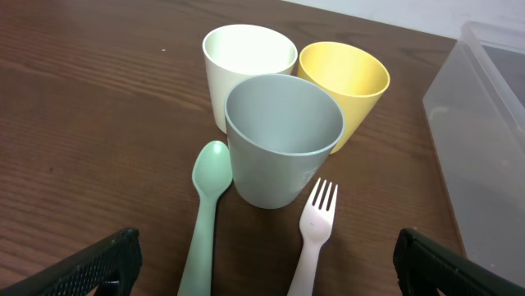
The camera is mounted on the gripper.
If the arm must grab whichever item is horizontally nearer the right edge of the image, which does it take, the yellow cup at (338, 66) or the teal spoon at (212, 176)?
The yellow cup
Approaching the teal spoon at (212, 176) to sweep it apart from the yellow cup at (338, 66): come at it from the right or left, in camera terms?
Right
